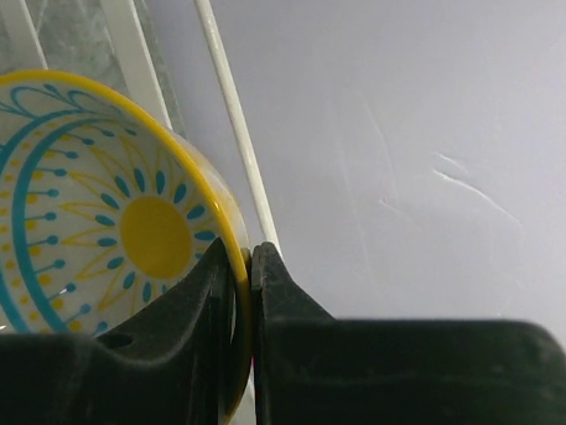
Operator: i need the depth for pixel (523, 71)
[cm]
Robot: The camera is 35.1 cm from pixel (523, 71).
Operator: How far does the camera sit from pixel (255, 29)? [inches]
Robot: Pixel (255, 29) sits about 15.8 in away.
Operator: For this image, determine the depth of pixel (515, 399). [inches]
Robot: The depth is 1.2 in.
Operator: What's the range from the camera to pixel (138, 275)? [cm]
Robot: Somewhere near 18.4 cm.
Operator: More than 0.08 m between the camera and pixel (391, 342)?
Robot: No.
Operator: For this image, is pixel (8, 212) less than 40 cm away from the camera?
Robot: Yes.
